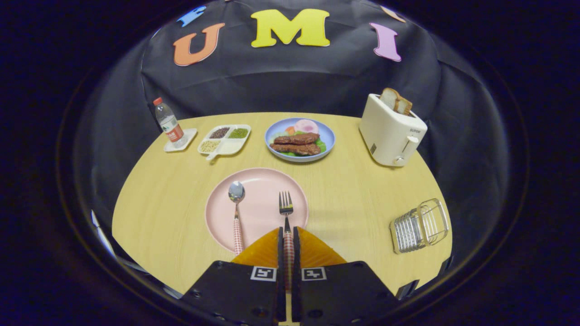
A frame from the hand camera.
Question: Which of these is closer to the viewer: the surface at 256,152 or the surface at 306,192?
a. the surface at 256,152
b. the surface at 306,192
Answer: b.

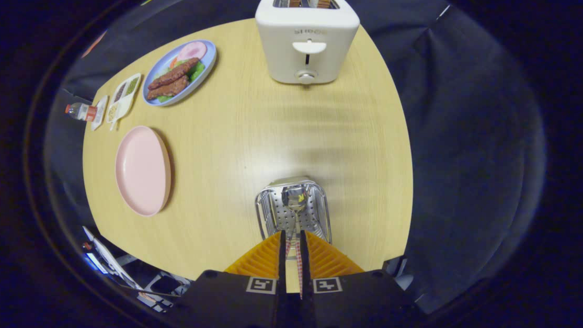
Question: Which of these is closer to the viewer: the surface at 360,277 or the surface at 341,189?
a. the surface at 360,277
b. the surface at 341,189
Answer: a.

